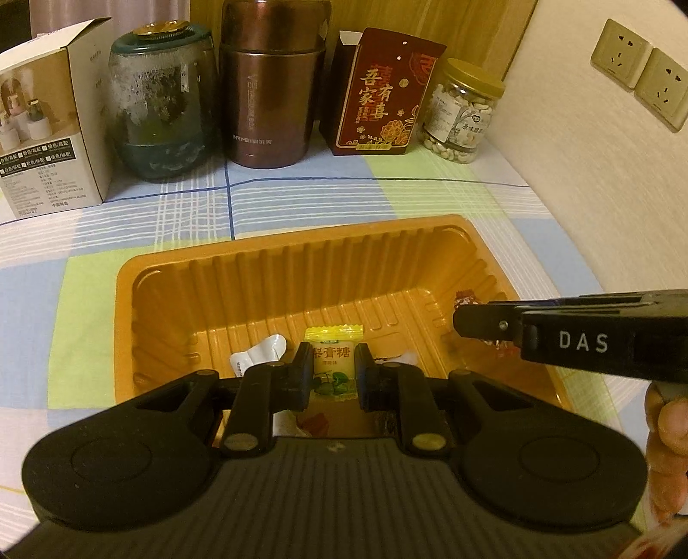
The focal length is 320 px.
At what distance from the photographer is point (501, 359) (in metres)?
0.21

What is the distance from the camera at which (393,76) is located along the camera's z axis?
1.005 feet

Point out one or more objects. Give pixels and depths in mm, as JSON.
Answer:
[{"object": "orange tray", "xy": [297, 237], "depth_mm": 211}, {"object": "yellow candy", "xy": [333, 360], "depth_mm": 151}]

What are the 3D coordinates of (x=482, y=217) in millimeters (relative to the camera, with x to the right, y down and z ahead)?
(183, -67, 368)

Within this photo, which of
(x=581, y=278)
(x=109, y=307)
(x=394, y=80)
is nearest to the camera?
(x=109, y=307)

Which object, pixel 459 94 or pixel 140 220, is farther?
pixel 459 94

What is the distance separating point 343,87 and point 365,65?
36 millimetres

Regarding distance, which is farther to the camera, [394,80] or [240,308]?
[394,80]

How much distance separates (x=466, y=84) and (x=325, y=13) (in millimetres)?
211

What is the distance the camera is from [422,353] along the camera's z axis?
24.7cm

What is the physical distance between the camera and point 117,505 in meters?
0.03

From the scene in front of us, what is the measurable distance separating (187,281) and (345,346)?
112 mm

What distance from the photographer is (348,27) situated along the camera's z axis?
32.0 centimetres

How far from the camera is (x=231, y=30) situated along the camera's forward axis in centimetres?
23.0

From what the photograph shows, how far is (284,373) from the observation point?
107 mm

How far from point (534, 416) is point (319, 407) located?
0.17 meters

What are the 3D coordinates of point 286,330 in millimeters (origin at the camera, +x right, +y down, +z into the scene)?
(-37, 44, 239)

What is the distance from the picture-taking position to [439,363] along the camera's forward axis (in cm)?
24.3
